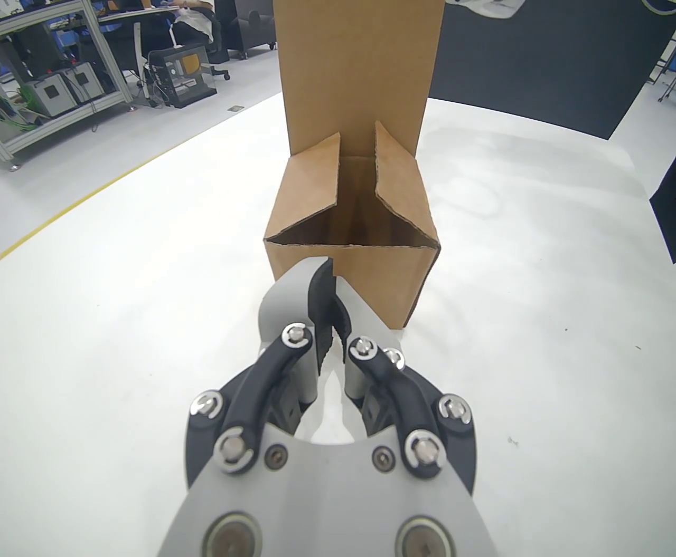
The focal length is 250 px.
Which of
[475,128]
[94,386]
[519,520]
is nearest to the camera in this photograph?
[519,520]

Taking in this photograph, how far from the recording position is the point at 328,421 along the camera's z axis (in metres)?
0.144

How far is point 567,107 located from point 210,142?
57.7cm

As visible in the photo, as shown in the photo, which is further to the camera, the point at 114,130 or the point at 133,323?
the point at 114,130

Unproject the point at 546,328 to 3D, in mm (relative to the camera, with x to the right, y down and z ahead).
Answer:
(156, 34, 173)

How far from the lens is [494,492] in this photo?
119 mm

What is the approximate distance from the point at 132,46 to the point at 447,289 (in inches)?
134.43

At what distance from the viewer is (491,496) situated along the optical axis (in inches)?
4.67

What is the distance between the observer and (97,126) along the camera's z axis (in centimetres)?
208.0

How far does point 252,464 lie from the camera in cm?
5.7

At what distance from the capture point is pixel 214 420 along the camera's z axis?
68 millimetres

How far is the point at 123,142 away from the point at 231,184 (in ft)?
7.693

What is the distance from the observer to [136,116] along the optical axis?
2166mm

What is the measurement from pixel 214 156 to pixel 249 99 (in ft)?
8.497

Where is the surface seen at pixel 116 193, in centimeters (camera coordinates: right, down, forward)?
(-26.0, -10.7, 29.4)

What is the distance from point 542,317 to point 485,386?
7.6 cm

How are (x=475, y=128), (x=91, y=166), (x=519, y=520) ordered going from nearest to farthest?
(x=519, y=520)
(x=475, y=128)
(x=91, y=166)

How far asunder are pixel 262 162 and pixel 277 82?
308.5cm

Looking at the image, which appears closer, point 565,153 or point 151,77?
point 565,153

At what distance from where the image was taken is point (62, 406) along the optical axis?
5.92 inches

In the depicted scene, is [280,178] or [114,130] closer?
[280,178]

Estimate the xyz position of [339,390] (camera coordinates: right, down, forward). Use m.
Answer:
(0.006, 0.067, 0.155)

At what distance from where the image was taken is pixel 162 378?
0.162m
